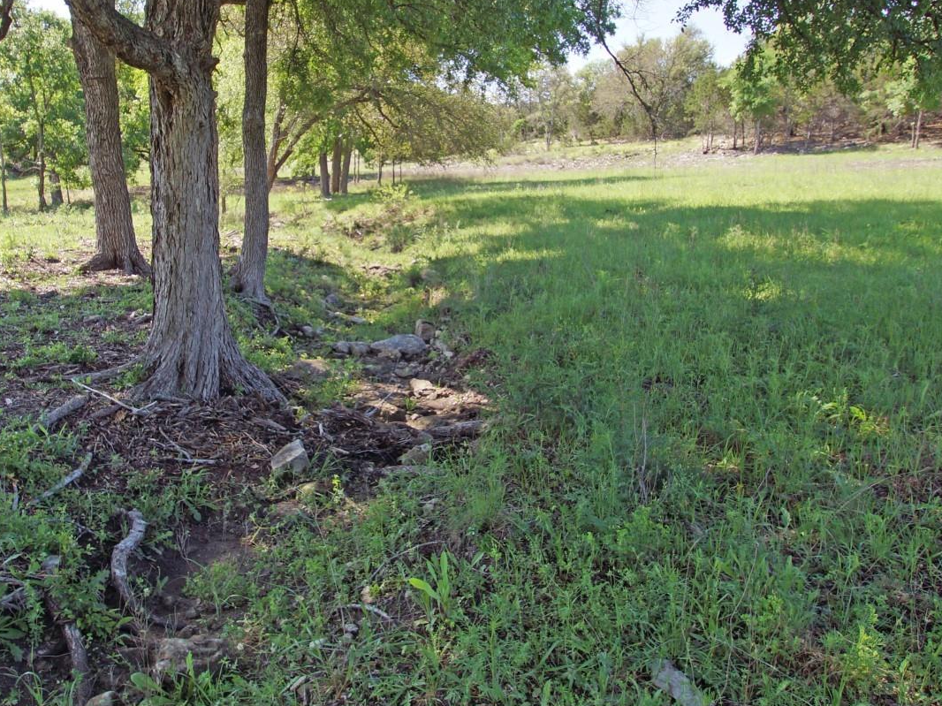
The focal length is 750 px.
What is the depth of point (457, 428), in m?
4.59
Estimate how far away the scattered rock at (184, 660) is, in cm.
257.0
